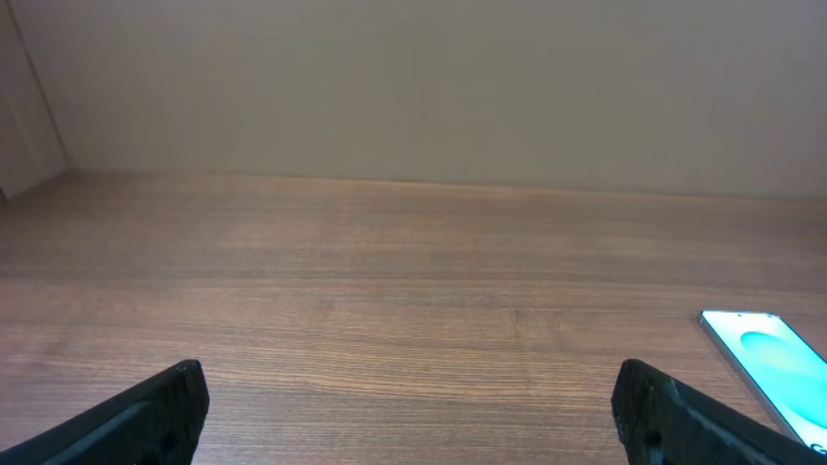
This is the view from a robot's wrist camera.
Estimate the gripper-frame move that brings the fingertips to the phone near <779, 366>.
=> 28.1 centimeters right, 15.9 centimeters down, 17.1 centimeters forward.
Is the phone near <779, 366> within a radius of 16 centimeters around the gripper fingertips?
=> Nope.
